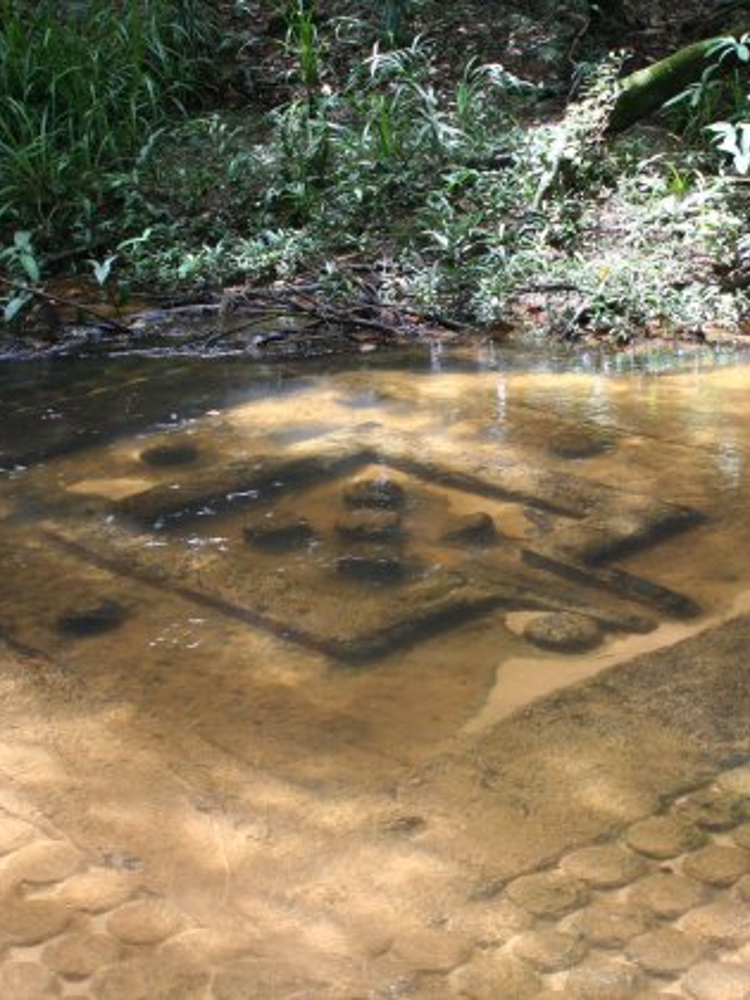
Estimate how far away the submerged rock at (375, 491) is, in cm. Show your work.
Edge pixels: (343, 494), (406, 496)
Actual size ≈ 15.2 cm
Apparent size = √((406 - 343)² + (496 - 494)²) = 63 px
Focal length ≈ 1560 px
Depth = focal length × actual size / apparent size = 1560 × 15.2 / 63 = 376.4 cm
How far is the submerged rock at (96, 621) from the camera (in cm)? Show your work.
Edge pixels: (57, 630), (126, 609)
Actual size ≈ 14.5 cm
Apparent size = √((126 - 57)² + (630 - 609)²) = 72 px
Depth = focal length × actual size / apparent size = 1560 × 14.5 / 72 = 314.2 cm
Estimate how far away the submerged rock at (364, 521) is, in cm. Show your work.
Edge pixels: (335, 525), (402, 526)
Actual size ≈ 15.5 cm
Apparent size = √((402 - 335)² + (526 - 525)²) = 67 px
Depth = focal length × actual size / apparent size = 1560 × 15.5 / 67 = 360.9 cm
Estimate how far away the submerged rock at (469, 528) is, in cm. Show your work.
Edge pixels: (445, 529), (496, 529)
Actual size ≈ 11.4 cm
Apparent size = 496 - 445 = 51 px
Depth = focal length × actual size / apparent size = 1560 × 11.4 / 51 = 348.7 cm
